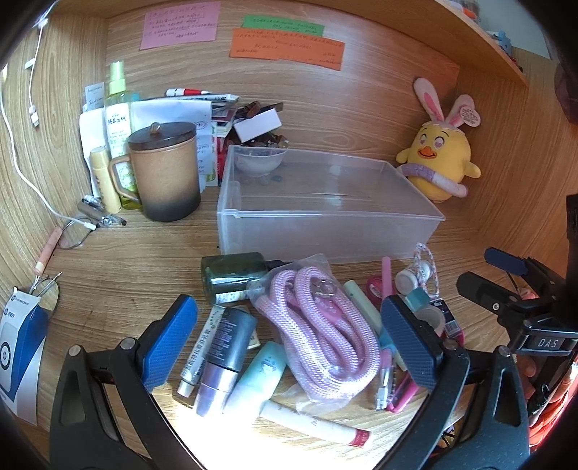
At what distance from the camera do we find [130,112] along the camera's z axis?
0.645 ft

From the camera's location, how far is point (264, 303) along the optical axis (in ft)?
0.551

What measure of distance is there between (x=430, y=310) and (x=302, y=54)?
437 mm

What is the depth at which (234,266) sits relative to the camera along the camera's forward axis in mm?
173

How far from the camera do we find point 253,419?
11.3 cm

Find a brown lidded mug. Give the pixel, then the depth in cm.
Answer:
[163, 174], 21.6 cm

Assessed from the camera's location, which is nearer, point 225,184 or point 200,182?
point 225,184

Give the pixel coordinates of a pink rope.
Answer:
(318, 340)

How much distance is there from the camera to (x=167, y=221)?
260mm

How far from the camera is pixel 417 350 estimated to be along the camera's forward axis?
0.222 ft

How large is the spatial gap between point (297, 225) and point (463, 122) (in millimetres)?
469

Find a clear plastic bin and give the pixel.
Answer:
(361,217)

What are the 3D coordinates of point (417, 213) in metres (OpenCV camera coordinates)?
(0.178, -0.029, 0.270)

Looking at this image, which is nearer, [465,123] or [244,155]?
[244,155]

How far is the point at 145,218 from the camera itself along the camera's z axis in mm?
263

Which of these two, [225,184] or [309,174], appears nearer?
[225,184]

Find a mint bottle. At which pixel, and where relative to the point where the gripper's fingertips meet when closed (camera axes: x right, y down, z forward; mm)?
(257, 376), offset (-23, 66, 3)

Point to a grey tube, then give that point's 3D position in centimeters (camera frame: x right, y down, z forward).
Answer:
(224, 351), at (-4.3, 7.7, 12.7)

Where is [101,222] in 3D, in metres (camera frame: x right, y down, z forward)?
(-0.268, -0.016, 0.234)

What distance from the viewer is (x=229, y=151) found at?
0.262 metres

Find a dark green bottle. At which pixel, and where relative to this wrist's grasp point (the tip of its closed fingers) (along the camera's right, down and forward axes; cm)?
(231, 271), offset (-4.5, -0.5, 3.9)

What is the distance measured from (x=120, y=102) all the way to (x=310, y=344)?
333 mm

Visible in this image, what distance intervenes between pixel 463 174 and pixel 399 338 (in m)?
0.434
